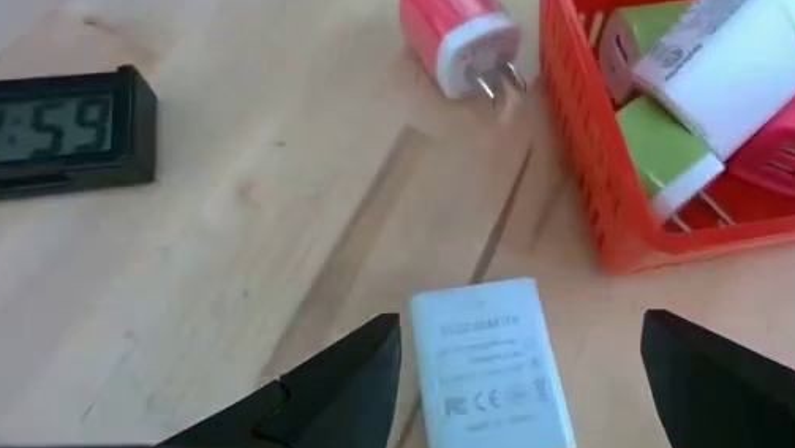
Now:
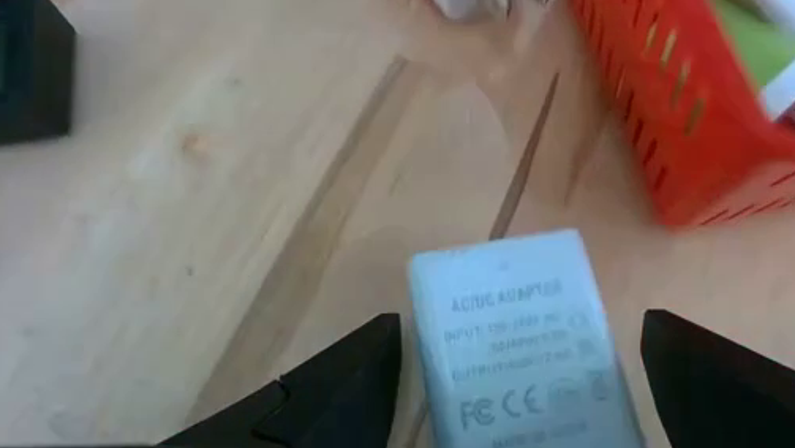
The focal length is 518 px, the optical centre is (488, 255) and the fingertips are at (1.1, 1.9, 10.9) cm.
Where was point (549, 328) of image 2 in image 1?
[509, 349]
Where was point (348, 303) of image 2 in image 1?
[363, 317]
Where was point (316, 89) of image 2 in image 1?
[344, 150]
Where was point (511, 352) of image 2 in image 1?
[481, 365]
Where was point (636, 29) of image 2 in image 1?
[585, 128]
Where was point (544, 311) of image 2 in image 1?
[505, 336]
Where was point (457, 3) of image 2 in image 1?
[455, 88]
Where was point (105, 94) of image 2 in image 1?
[180, 149]
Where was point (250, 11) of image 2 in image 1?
[292, 84]
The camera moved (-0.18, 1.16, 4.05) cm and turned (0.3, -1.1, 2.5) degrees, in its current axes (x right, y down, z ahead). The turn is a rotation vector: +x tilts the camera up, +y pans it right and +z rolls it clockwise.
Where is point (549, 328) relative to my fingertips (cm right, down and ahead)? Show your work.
In image 1: (509, 349)
Lens distortion: small
Without the rotation = (509, 349) rotated by (-0.3, 1.1, -2.5) degrees = (523, 351)
Shift in x = 523 - 549 = -26 px
Pixels from centre = 523 - 488 = 35 px
Depth = (focal length · move right - pixels from centre · move ahead) / shift = (518 · (-0.18) - 35 · 4.05) / (-26) = (-93.24 - 141.75) / (-26) = -234.99 / (-26) = 9.0 cm
Right of the camera = (x - centre x) · depth / focal length = (549 - 488) · 9.0 / 518 = 1.1 cm
Down from the camera = (y - centre y) · depth / focal length = (328 - 255) · 9.0 / 518 = 1.3 cm
Offset = (right, down, depth) - fingertips = (1.1, 1.3, 9.0) - (1.1, 1.9, 10.9) = (0.0, -0.6, -1.9) cm
Between the fingers? maybe
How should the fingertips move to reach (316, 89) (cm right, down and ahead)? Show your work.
In image 1: (344, 150)
Lens distortion: small
Without the rotation = (344, 150) rotated by (-0.3, 1.1, -2.5) degrees = (350, 159)
Shift in y = 159 - 89 = 70 px
Pixels from centre = 159 - 255 = -96 px
Depth = (focal length · move down - pixels from centre · move ahead) / shift = (518 · 1.16 - (-96) · 4.05) / 70 = (600.88 - (-388.8)) / 70 = 989.68 / 70 = 14.1 cm
Right of the camera = (x - centre x) · depth / focal length = (316 - 488) · 14.1 / 518 = -4.7 cm
Down from the camera = (y - centre y) · depth / focal length = (89 - 255) · 14.1 / 518 = -4.5 cm
Offset = (right, down, depth) - fingertips = (-4.7, -4.5, 14.1) - (1.1, 1.9, 10.9) = (-5.8, -6.4, 3.2) cm
Between the fingers? no
